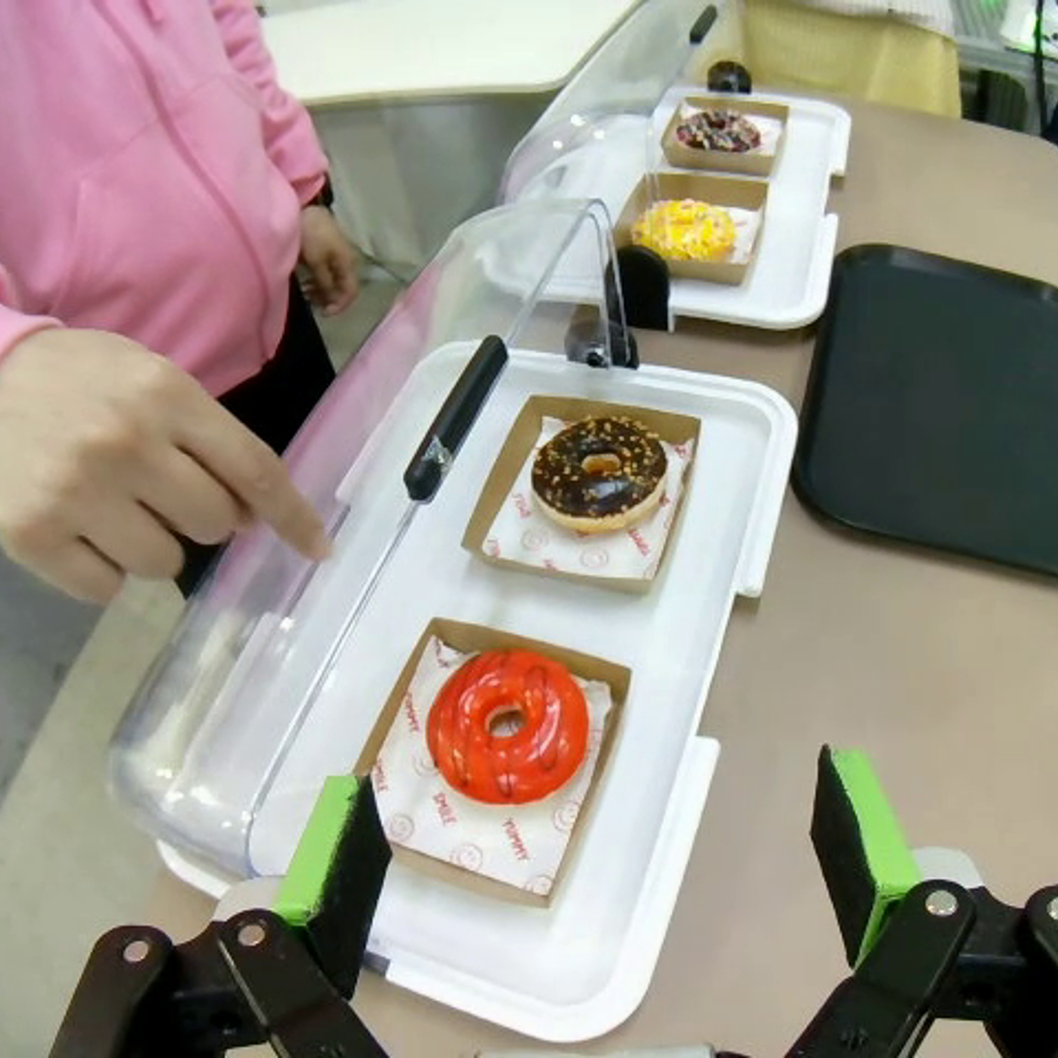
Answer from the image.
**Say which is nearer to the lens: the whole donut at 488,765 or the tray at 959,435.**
The whole donut

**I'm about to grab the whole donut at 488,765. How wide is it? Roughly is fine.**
3 inches

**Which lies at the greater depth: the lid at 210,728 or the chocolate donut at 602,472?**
The chocolate donut

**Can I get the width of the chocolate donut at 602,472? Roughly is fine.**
4 inches

